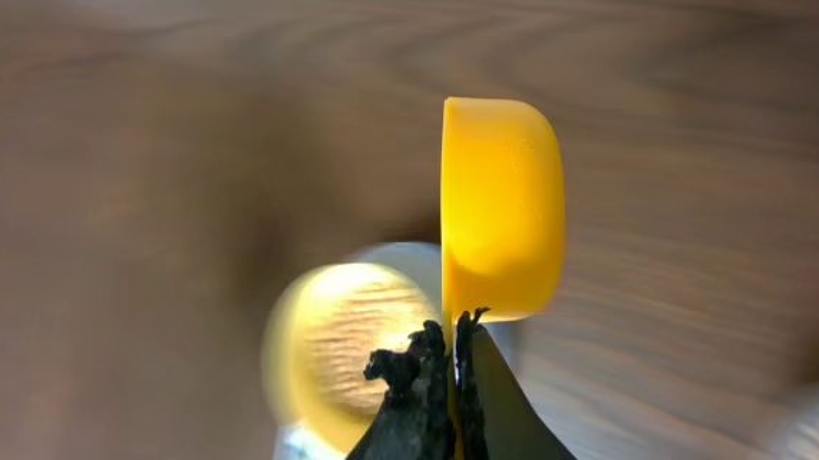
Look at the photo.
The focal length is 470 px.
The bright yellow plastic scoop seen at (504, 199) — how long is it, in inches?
2.3 inches.
